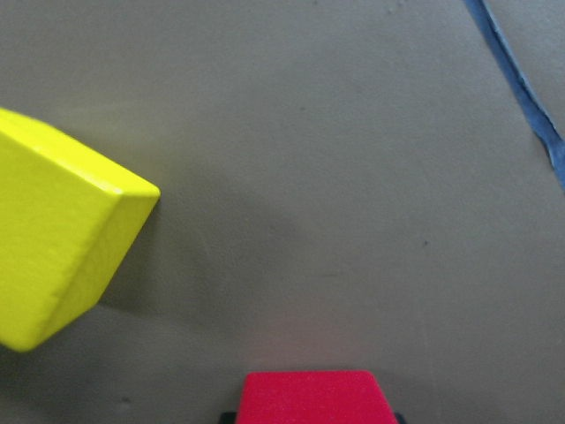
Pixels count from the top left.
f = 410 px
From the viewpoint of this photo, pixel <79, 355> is fifteen centimetres away.
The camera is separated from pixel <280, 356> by sixteen centimetres.
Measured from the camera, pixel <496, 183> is sixteen centimetres away.
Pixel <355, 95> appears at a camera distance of sixteen centimetres.
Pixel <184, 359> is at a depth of sixteen centimetres.
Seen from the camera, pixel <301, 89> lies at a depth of sixteen centimetres.
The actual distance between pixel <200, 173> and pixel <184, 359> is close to seven centimetres.
